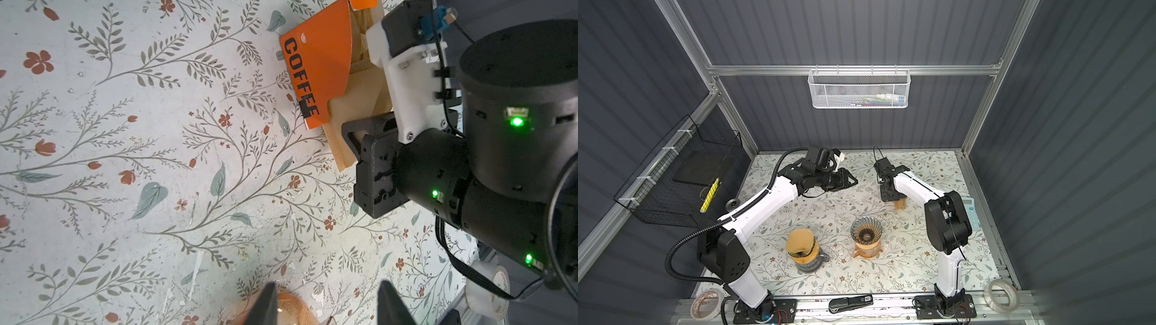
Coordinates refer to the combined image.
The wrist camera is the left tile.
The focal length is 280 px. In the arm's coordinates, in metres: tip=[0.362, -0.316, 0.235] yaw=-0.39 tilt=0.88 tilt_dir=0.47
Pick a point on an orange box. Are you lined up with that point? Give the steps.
Orange box: at (316, 68)
Spot straight below the gripper: (177, 226)
Error right in the image: about 0.115 m
Error up in the image: about 0.154 m
Image right, in the arm's axes = (cos(yaw), sin(yaw)) = (cos(-0.39), sin(-0.39)) = (0.925, -0.380)
Image up, in the arm's axes = (-sin(yaw), cos(yaw)) = (0.380, 0.925)
Move = error right * image right + error up * image up = 0.115 * (0.925, -0.380) + 0.154 * (0.380, 0.925) = (0.165, 0.099) m
Goal = tip + move = (0.362, -0.316) + (0.165, 0.099) = (0.527, -0.217) m
Distance to move = sqrt(0.165^2 + 0.099^2) = 0.192 m
Lined up (within 0.02 m)? 0.192 >= 0.02, so no
